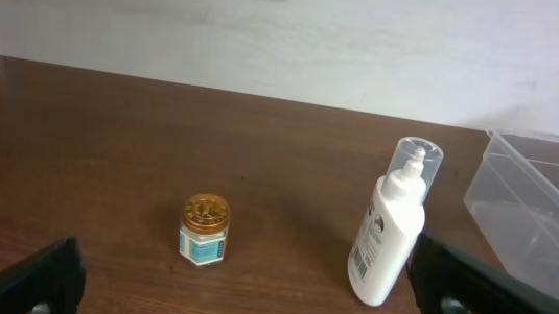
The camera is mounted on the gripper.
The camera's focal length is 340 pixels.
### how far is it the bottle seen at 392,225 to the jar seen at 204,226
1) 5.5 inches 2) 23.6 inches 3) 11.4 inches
1) 5.5 inches

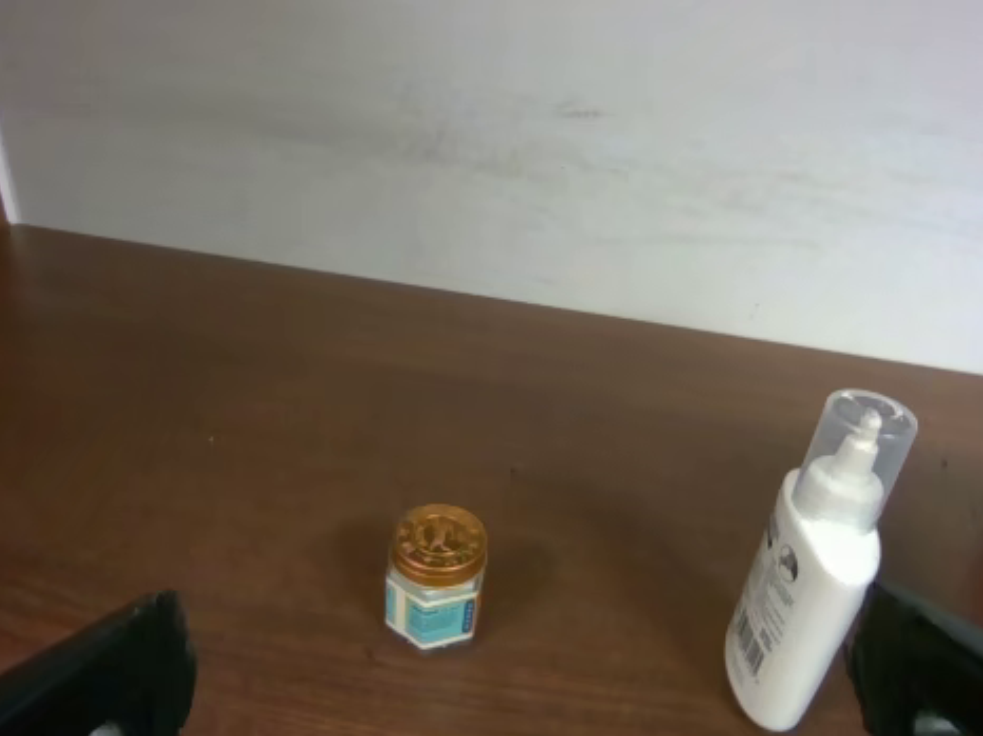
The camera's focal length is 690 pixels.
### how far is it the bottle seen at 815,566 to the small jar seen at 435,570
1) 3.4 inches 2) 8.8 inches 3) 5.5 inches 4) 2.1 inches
3) 5.5 inches

